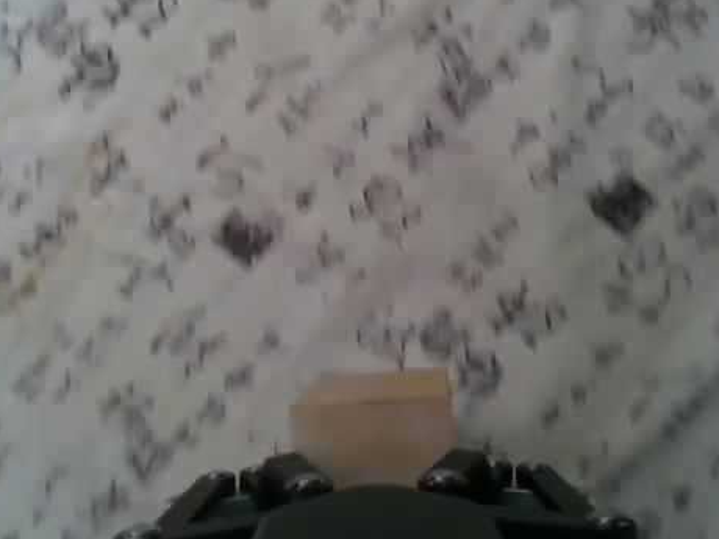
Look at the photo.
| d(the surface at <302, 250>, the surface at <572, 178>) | 171 millimetres |
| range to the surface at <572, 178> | 422 millimetres |
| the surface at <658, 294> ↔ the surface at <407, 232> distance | 157 millimetres |
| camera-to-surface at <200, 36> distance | 437 millimetres |
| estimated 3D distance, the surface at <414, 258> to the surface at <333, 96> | 111 millimetres |
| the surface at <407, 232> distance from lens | 434 millimetres |
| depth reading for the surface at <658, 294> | 422 millimetres |
